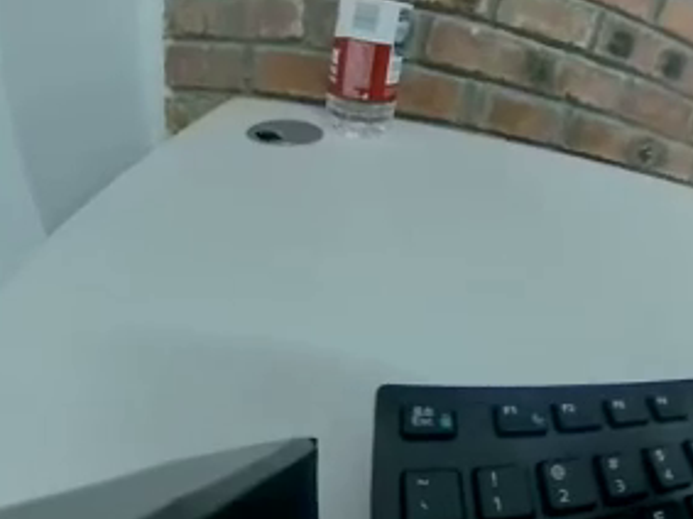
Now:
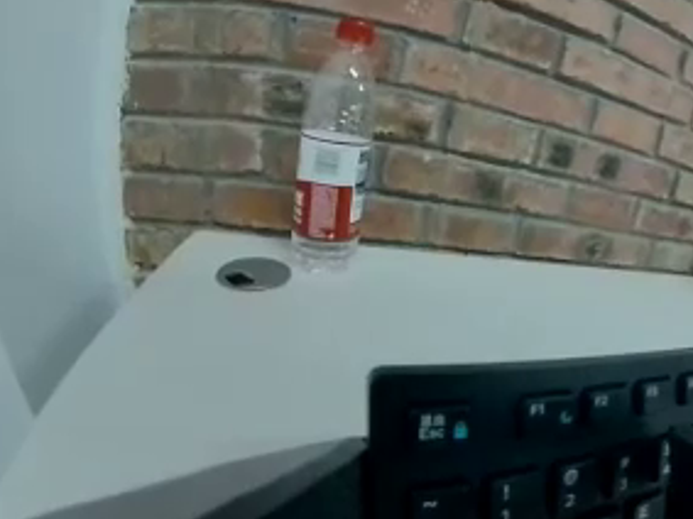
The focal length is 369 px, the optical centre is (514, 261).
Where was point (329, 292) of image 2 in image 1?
[360, 162]
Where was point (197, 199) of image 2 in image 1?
[236, 66]
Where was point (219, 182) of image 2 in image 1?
[259, 48]
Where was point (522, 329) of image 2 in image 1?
[557, 210]
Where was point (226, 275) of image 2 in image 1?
[256, 132]
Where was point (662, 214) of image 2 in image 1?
out of view
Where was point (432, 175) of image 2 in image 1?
[479, 49]
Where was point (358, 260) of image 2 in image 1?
[393, 130]
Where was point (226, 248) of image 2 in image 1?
[261, 111]
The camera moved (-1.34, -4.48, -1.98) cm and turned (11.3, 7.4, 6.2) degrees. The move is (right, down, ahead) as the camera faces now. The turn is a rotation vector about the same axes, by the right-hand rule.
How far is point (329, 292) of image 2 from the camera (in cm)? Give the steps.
In image 1: (360, 162)
Lens distortion: too large to triangulate
Depth ~ 30.3 cm
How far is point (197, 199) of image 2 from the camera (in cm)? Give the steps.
In image 1: (236, 66)
Lens distortion: too large to triangulate
Depth ~ 32.4 cm
